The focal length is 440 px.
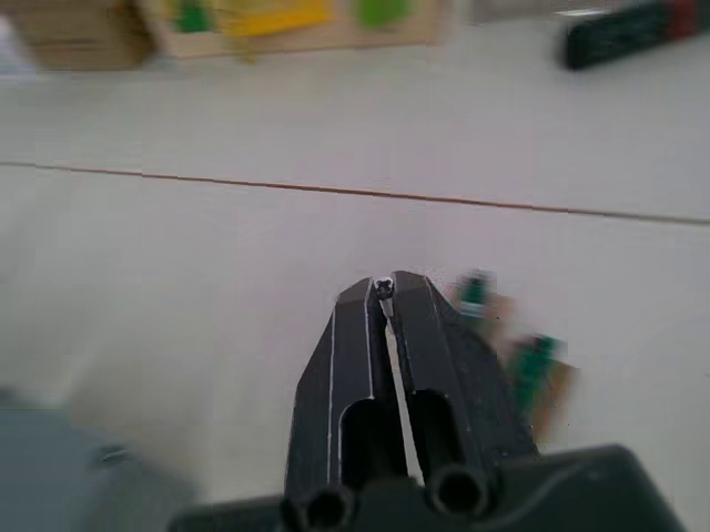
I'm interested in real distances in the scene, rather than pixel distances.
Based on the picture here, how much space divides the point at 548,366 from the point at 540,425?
2.2 centimetres

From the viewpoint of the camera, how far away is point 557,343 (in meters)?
0.184

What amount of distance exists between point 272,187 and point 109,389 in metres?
0.142

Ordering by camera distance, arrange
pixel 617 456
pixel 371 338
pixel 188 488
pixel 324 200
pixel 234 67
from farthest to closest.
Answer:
pixel 234 67, pixel 324 200, pixel 188 488, pixel 371 338, pixel 617 456

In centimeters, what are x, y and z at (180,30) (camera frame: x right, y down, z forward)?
(-17.6, -23.4, 42.5)

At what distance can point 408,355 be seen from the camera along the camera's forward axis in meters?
0.069

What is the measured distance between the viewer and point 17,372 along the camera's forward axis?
7.59 inches

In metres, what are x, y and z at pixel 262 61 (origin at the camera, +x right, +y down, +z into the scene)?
(-0.085, -0.181, 0.382)

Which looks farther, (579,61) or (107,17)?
(107,17)

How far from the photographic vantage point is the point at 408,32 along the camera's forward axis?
0.375m

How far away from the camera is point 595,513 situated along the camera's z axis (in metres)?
0.046

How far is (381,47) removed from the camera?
387mm

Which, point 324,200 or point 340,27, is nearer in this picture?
point 324,200

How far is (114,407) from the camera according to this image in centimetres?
18.0

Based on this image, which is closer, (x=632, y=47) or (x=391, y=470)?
(x=391, y=470)

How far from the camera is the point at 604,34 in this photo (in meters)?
0.291

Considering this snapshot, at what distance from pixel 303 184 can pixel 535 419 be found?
0.184m

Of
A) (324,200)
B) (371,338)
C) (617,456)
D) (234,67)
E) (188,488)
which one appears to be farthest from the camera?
(234,67)

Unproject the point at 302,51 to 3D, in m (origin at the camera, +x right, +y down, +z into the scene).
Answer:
(-0.050, -0.195, 0.392)

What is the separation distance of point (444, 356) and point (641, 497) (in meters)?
0.029

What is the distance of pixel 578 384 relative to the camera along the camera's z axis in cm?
17.2

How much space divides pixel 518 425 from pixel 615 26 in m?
0.330
